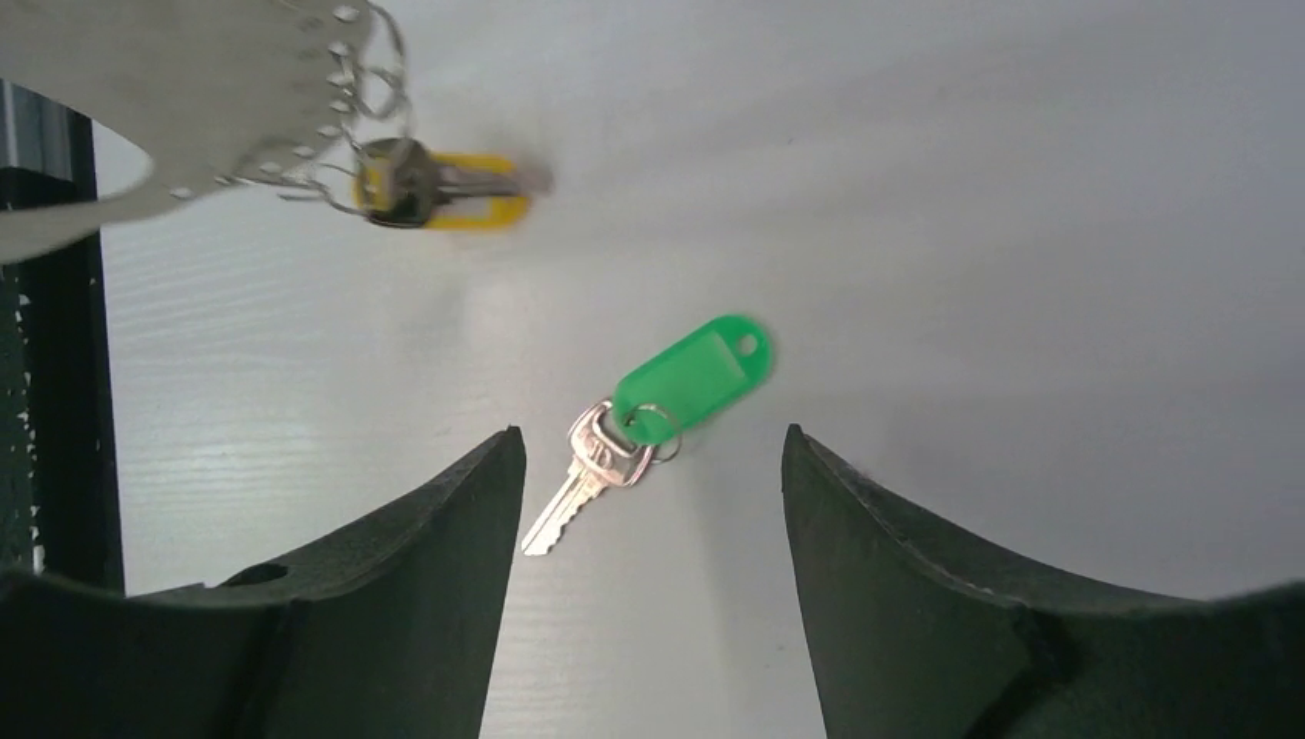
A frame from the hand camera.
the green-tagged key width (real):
1 inch
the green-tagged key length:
2 inches
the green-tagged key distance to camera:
7 inches
